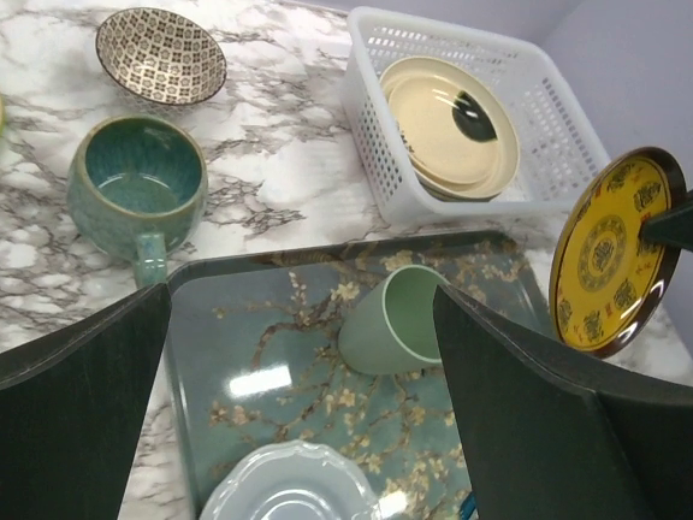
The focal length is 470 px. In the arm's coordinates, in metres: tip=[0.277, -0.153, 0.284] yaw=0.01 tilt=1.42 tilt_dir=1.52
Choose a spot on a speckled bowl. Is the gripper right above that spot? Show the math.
Speckled bowl: pixel (158, 55)
Spot straight below the gripper: (175, 421)
Error right in the picture ≈ -0.075 m
Error up in the picture ≈ 0.342 m
Picture right, in the arm's axes = (cos(yaw), sin(yaw)) = (cos(0.01), sin(0.01)) = (1.000, 0.010)
Picture up, in the arm's axes = (-sin(yaw), cos(yaw)) = (-0.010, 1.000)
Move = error right · picture right + error up · picture up = -0.075 · (1.000, 0.010) + 0.342 · (-0.010, 1.000) = (-0.078, 0.341) m
Target = tip + move = (0.277, -0.153) + (-0.078, 0.341) = (0.199, 0.188) m
Distance to move = √((-0.078)² + 0.341²) = 0.350 m
Lined up (within 0.02 m)? 0.350 ≥ 0.02, so no
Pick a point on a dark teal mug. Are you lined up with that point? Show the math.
Dark teal mug: pixel (137, 195)
Spot straight below the gripper: (175, 421)
Error right in the picture ≈ -0.062 m
Error up in the picture ≈ 0.183 m
Picture right, in the arm's axes = (cos(yaw), sin(yaw)) = (cos(0.01), sin(0.01)) = (1.000, 0.010)
Picture up, in the arm's axes = (-sin(yaw), cos(yaw)) = (-0.010, 1.000)
Move = error right · picture right + error up · picture up = -0.062 · (1.000, 0.010) + 0.183 · (-0.010, 1.000) = (-0.064, 0.182) m
Target = tip + move = (0.277, -0.153) + (-0.064, 0.182) = (0.213, 0.029) m
Distance to move = √((-0.064)² + 0.182²) = 0.193 m
Lined up (within 0.02 m)? 0.193 ≥ 0.02, so no
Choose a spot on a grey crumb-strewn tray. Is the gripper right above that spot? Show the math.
Grey crumb-strewn tray: pixel (260, 376)
Spot straight below the gripper: (175, 421)
Error right in the picture ≈ 0.064 m
Error up in the picture ≈ 0.041 m
Picture right, in the arm's axes = (cos(yaw), sin(yaw)) = (cos(0.01), sin(0.01)) = (1.000, 0.010)
Picture up, in the arm's axes = (-sin(yaw), cos(yaw)) = (-0.010, 1.000)
Move = error right · picture right + error up · picture up = 0.064 · (1.000, 0.010) + 0.041 · (-0.010, 1.000) = (0.064, 0.042) m
Target = tip + move = (0.277, -0.153) + (0.064, 0.042) = (0.341, -0.111) m
Distance to move = √(0.064² + 0.042²) = 0.077 m
Lined up (within 0.02 m)? 0.077 ≥ 0.02, so no
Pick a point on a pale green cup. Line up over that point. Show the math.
Pale green cup: pixel (388, 332)
Spot straight below the gripper: (175, 421)
Error right in the picture ≈ 0.129 m
Error up in the picture ≈ 0.056 m
Picture right, in the arm's axes = (cos(yaw), sin(yaw)) = (cos(0.01), sin(0.01)) = (1.000, 0.010)
Picture up, in the arm's axes = (-sin(yaw), cos(yaw)) = (-0.010, 1.000)
Move = error right · picture right + error up · picture up = 0.129 · (1.000, 0.010) + 0.056 · (-0.010, 1.000) = (0.128, 0.057) m
Target = tip + move = (0.277, -0.153) + (0.128, 0.057) = (0.405, -0.096) m
Distance to move = √(0.128² + 0.057²) = 0.140 m
Already lined up (within 0.02 m)? 0.140 ≥ 0.02, so no
